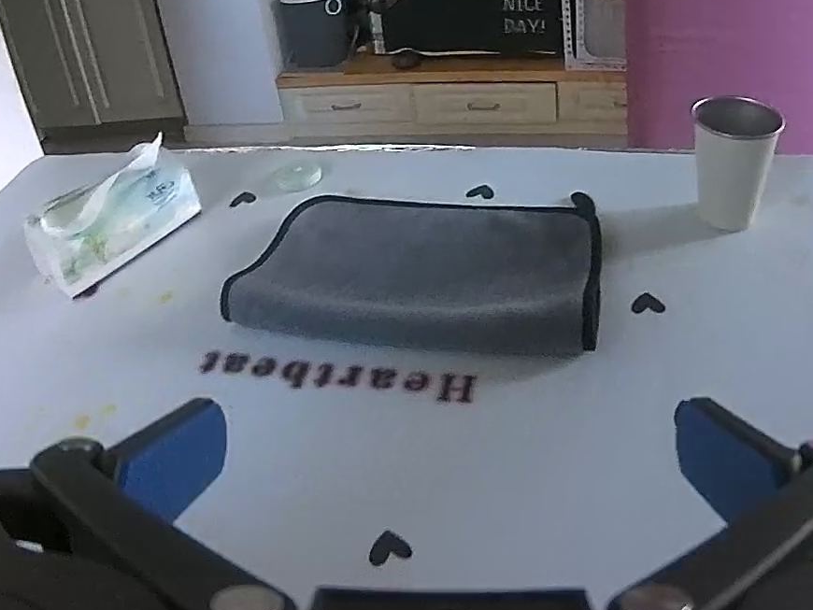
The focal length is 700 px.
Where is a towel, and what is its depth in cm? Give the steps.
Position in the image: (433, 278)
Edges: (233, 275), (600, 275)
Span in pixels = 600 - 233 = 367 px
Real span ≈ 30.0 cm
Depth = focal length × real span / span in pixels = 700 × 30.0 / 367 = 57.2 cm
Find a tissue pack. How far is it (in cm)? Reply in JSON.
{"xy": [109, 222], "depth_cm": 61.8}
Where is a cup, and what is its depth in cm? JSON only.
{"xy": [734, 166], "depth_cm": 55.7}
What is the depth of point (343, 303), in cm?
53.4
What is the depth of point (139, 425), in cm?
47.0
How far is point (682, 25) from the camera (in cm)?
176.8
